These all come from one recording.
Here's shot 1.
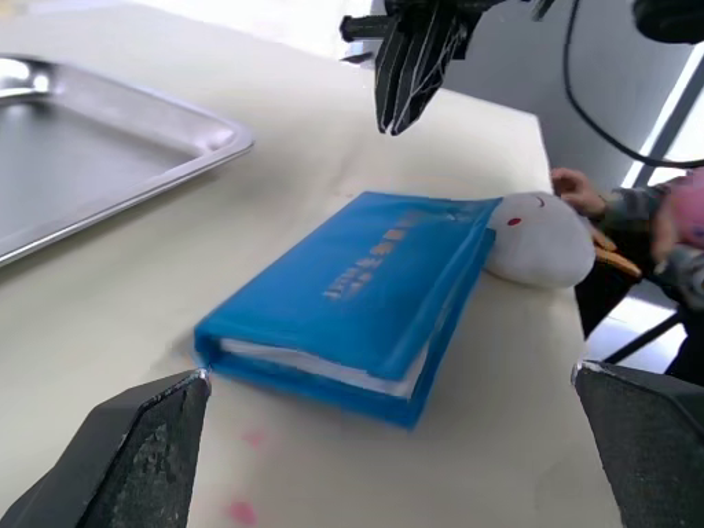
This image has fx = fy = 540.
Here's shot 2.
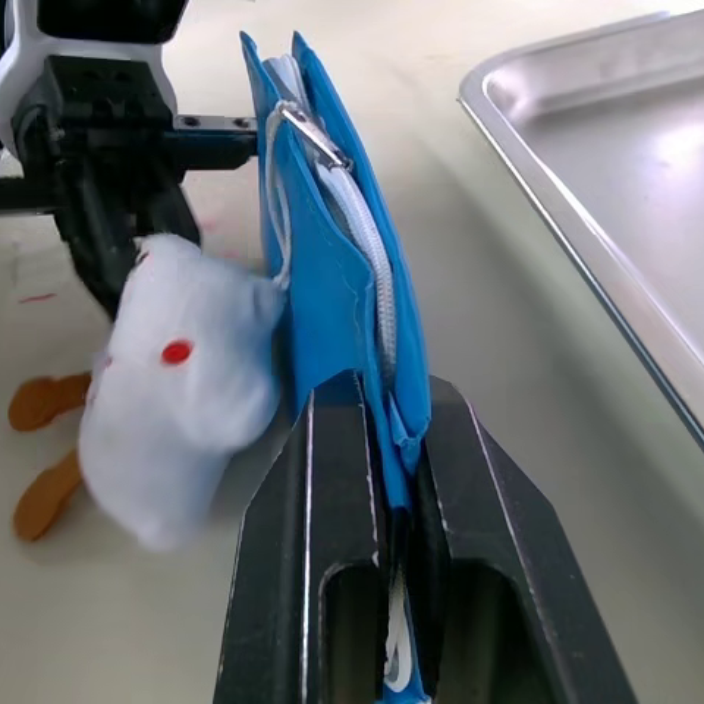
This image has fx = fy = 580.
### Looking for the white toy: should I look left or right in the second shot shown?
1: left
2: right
1

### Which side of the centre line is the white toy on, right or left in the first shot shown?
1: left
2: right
2

